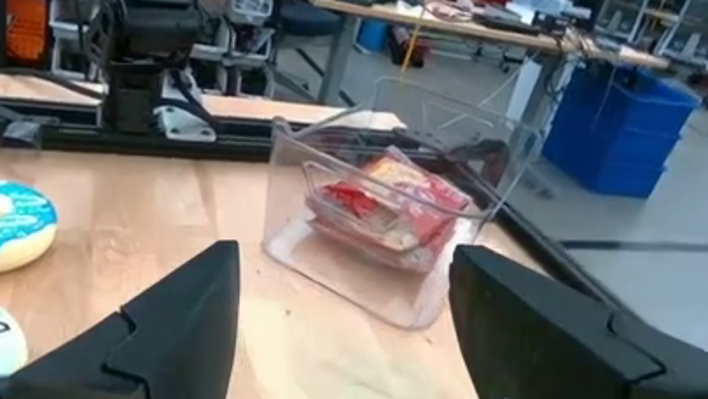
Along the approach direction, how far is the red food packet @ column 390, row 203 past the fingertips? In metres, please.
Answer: Roughly 0.266 metres
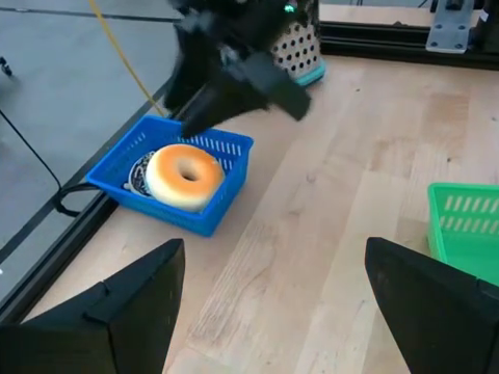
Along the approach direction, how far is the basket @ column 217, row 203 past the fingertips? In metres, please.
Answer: Roughly 0.208 metres
